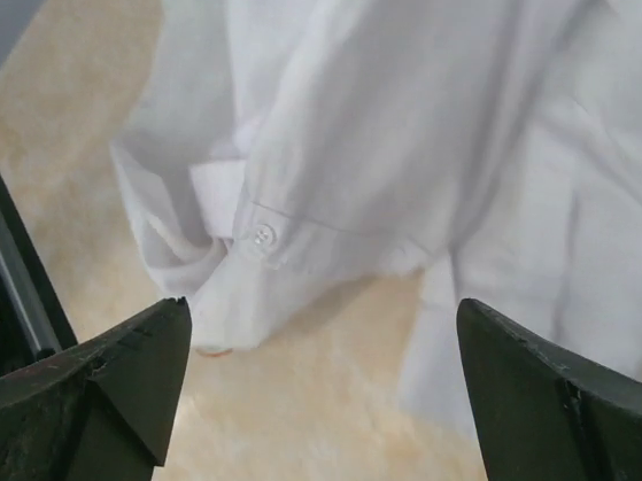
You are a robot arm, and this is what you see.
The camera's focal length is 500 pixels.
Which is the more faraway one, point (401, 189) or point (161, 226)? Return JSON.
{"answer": "point (161, 226)"}
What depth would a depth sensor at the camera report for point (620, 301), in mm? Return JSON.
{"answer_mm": 223}
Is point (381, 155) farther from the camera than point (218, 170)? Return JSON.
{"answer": false}
